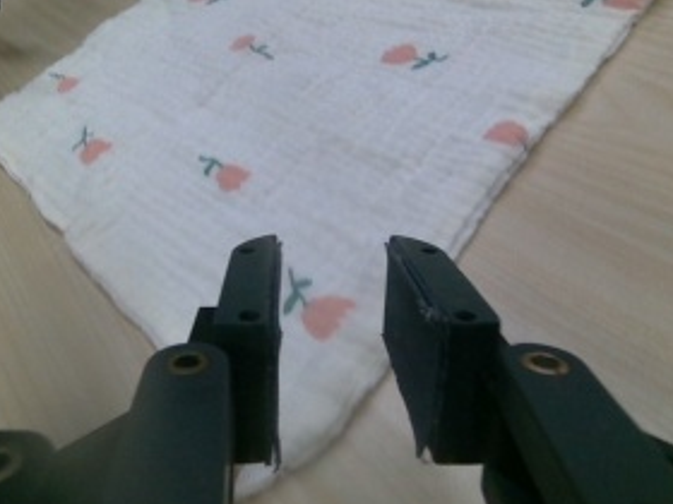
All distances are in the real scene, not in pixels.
The Euclidean distance from pixel <227, 142> to pixel <10, 181> measures 0.115 m.
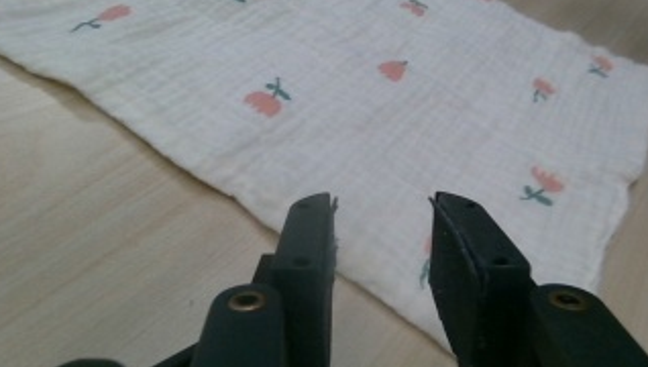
The Euclidean distance from pixel <204, 15> to pixel <78, 155> measures 0.115 m.
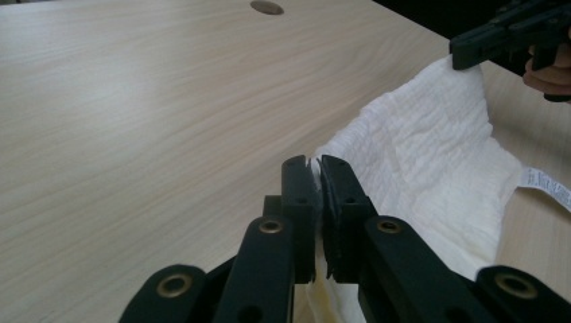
The Euclidean distance from pixel <453, 238> to pixel <319, 112> measures 0.152 m.
